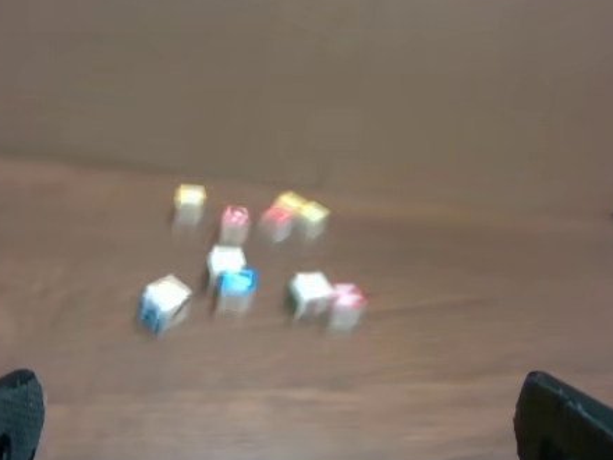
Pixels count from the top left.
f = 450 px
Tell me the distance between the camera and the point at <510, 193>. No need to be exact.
855 mm.
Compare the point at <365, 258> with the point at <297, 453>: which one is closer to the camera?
The point at <297, 453>.
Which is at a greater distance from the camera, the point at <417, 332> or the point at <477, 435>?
The point at <417, 332>.
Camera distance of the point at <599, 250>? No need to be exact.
811 mm.
